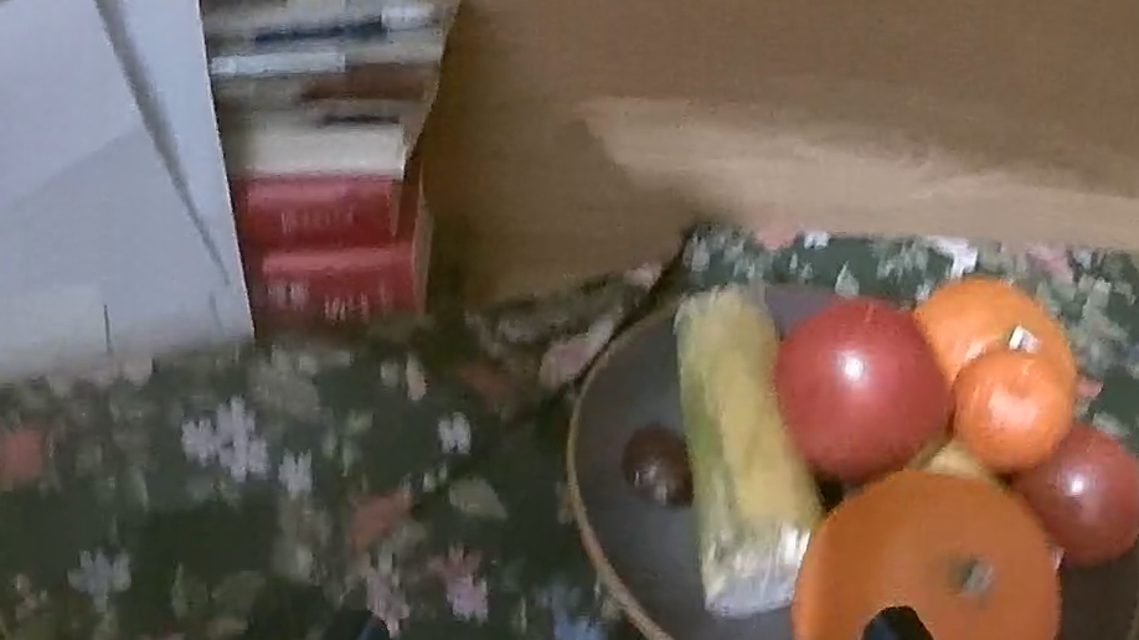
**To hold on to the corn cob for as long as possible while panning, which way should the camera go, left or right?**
Right

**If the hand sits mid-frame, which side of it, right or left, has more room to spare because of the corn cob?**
Left

